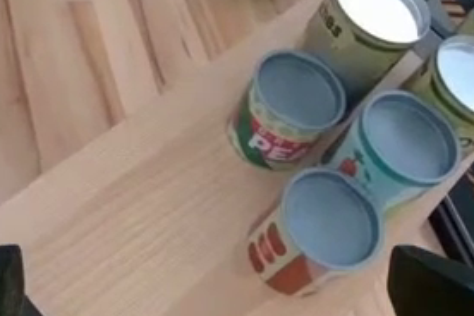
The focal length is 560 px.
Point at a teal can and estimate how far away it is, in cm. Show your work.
Pixel: (397, 148)
Endpoints: (356, 117), (437, 183)
Size in pixels = sqrt((437 - 356)**2 + (183 - 117)**2) = 104 px
Real size ~ 6.0 cm
Distance from the camera = focal length * real size / size in pixels = 560 * 6.0 / 104 = 32.3 cm
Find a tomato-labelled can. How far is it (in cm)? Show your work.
Pixel: (291, 109)
Endpoints: (239, 154), (324, 66)
Size in pixels = sqrt((324 - 239)**2 + (154 - 66)**2) = 122 px
Real size ~ 8.4 cm
Distance from the camera = focal length * real size / size in pixels = 560 * 8.4 / 122 = 38.6 cm
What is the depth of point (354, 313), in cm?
52.3
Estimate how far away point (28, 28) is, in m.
0.596
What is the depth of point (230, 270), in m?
0.355
